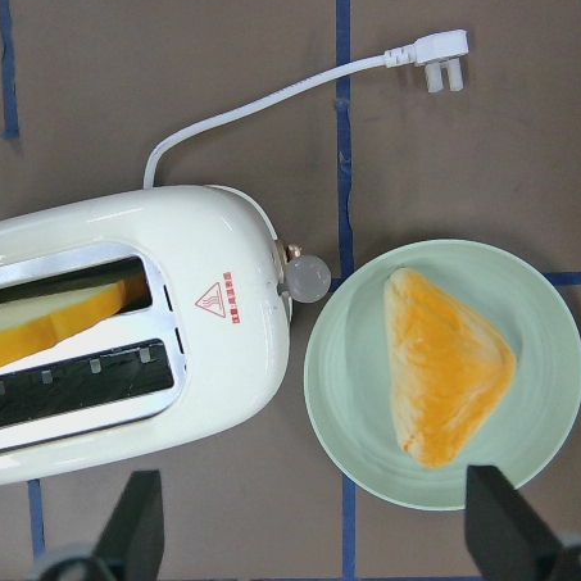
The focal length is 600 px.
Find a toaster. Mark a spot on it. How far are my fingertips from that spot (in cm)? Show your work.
Where the fingertips would meet: pixel (310, 488), depth ≈ 16.0 cm
Toaster: pixel (189, 362), depth ≈ 29.2 cm
Ahead = object depth - fingertip depth = 29.2 - 16.0 = 13.2 cm
Right of the fingertips ≈ -5.0 cm
Down from the fingertips ≈ -1.4 cm
Distance = √(ahead² + right² + down²) = √(13.2² + (-5.0)² + (-1.4)²) = 14.2 cm
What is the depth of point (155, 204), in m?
0.28
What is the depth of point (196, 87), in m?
0.43
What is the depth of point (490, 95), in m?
0.42
